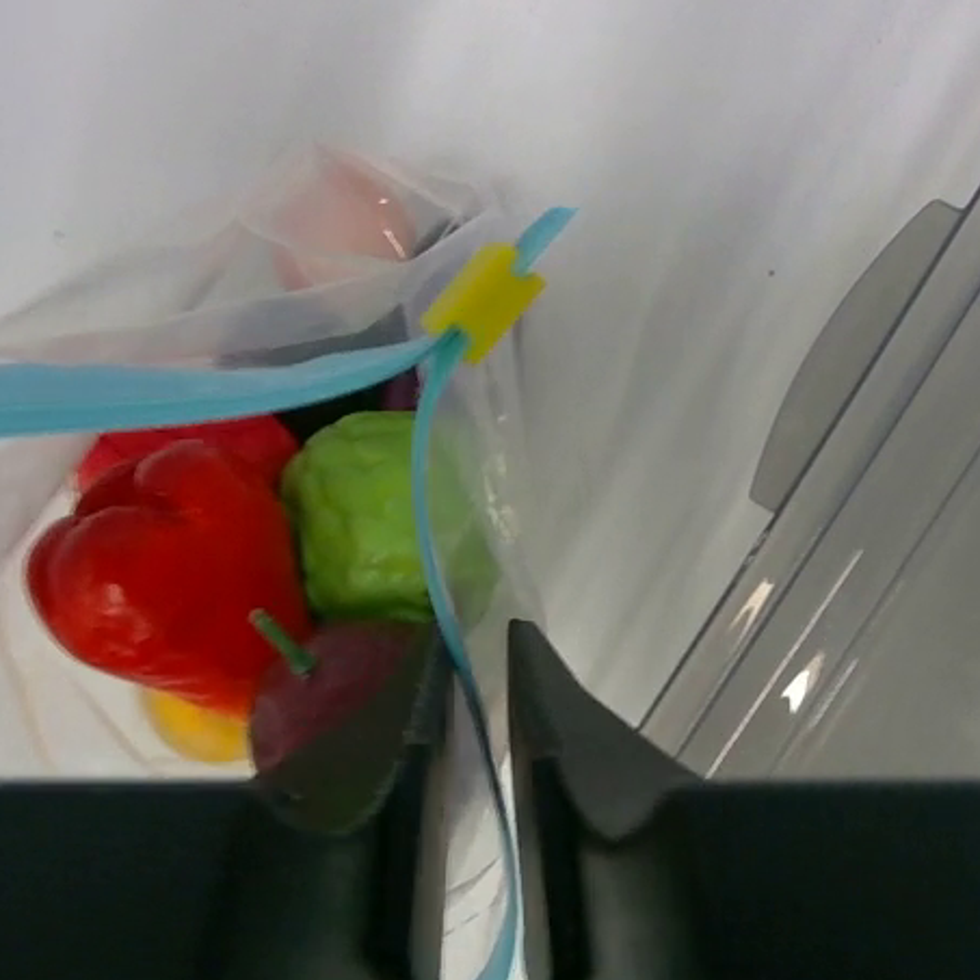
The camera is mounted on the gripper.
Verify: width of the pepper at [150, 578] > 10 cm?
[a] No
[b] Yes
a
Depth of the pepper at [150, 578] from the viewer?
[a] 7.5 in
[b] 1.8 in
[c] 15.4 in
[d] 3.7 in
a
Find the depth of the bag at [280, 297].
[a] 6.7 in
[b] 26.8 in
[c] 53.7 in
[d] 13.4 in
d
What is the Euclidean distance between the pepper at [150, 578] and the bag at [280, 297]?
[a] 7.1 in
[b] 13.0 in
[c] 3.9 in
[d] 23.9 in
a
